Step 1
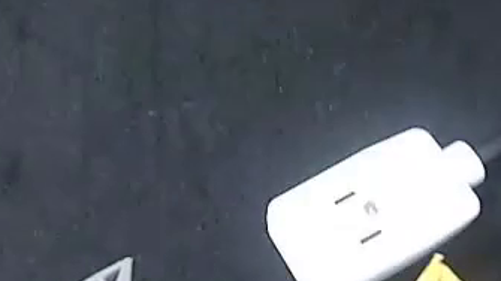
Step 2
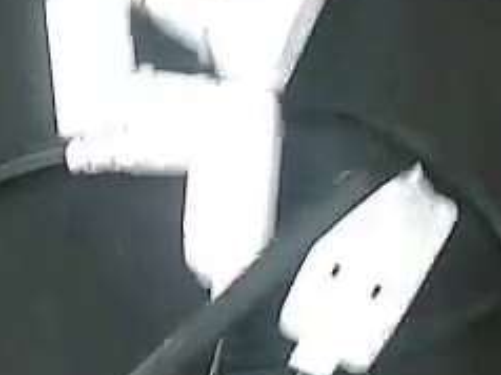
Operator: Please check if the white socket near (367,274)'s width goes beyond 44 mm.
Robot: No
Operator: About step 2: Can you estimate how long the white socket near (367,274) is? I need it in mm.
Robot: About 63 mm
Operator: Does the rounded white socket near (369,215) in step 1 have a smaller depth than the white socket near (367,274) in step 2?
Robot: Yes
